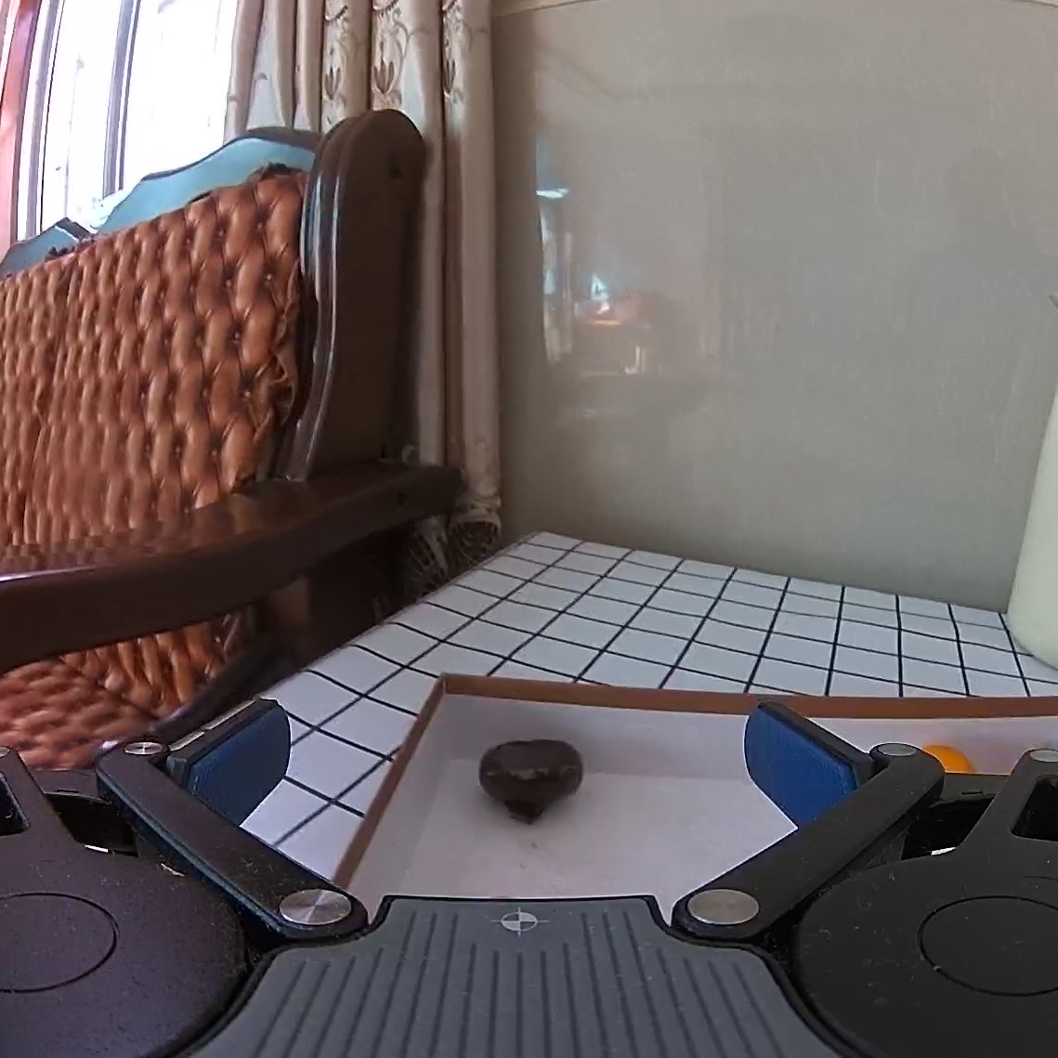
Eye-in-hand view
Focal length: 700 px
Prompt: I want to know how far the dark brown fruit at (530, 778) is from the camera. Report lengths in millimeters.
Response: About 264 millimeters

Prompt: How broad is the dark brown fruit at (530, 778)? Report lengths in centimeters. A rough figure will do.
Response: About 4 centimeters

